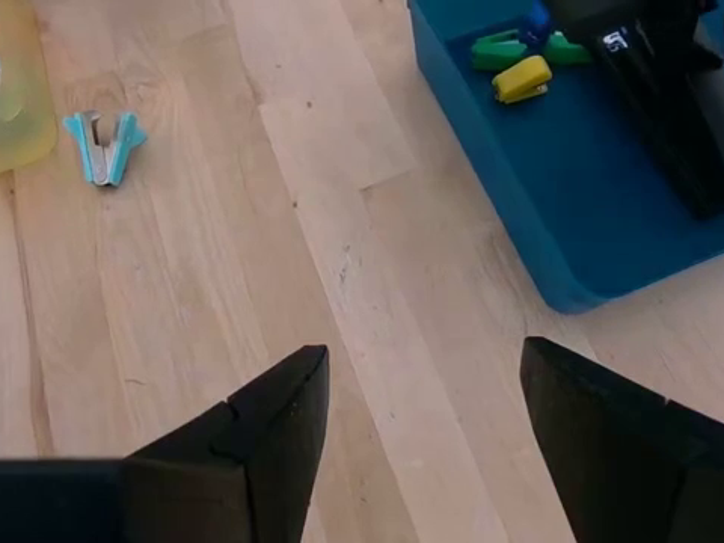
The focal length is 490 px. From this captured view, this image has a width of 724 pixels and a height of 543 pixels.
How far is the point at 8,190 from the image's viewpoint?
36.7 centimetres

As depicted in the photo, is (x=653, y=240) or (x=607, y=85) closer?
(x=653, y=240)

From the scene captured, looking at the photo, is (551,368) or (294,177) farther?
(294,177)

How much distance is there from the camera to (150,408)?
0.997 feet

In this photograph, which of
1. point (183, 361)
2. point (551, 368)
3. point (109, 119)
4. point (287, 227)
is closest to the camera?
point (551, 368)

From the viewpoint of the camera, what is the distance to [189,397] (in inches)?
11.98

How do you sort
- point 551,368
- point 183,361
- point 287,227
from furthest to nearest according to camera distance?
point 287,227 > point 183,361 > point 551,368

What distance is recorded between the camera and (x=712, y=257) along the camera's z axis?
0.280 meters

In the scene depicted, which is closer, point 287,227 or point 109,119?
point 287,227

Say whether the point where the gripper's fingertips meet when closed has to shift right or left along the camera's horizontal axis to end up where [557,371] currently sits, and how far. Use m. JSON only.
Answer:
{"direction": "right", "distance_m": 0.021}

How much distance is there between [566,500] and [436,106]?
0.327m

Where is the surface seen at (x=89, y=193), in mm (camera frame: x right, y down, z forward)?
(-199, -57, 361)

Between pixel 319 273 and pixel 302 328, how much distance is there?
0.124ft

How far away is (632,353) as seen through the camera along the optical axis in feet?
0.961

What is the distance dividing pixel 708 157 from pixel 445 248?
176 millimetres

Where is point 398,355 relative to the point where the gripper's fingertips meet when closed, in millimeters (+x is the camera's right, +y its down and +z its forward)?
(9, 33, 195)

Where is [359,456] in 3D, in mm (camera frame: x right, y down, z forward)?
(-1, 108, 285)

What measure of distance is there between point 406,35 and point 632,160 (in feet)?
0.654

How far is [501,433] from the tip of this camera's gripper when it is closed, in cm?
20.2

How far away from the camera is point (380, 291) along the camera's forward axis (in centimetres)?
31.9

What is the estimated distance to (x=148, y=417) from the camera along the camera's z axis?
30.2cm

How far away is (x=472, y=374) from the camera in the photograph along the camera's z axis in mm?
296

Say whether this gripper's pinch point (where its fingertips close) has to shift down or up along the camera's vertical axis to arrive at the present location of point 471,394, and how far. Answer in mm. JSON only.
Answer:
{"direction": "down", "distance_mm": 55}

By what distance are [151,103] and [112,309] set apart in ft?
0.551

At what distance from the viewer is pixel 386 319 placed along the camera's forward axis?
1.024 feet

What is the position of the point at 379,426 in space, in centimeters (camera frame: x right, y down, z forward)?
(1.0, 9.2, 29.0)

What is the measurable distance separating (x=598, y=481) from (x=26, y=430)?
0.341 meters
